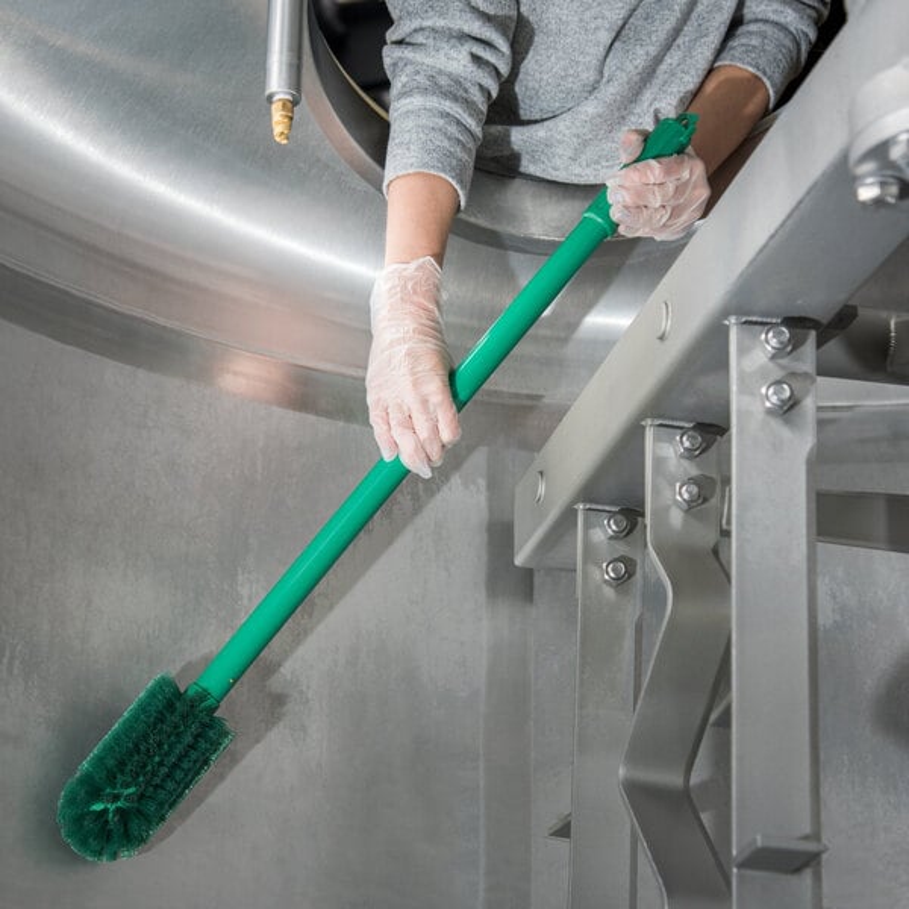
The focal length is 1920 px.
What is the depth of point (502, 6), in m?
1.88
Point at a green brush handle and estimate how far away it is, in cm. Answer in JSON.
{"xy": [462, 391], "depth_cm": 172.9}
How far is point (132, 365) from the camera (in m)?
1.91
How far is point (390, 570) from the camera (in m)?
2.02
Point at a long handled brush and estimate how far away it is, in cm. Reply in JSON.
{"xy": [191, 720], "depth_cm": 181.2}
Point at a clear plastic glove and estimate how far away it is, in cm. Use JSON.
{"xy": [411, 367], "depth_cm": 170.7}
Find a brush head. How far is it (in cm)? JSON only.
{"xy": [141, 771], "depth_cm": 178.1}
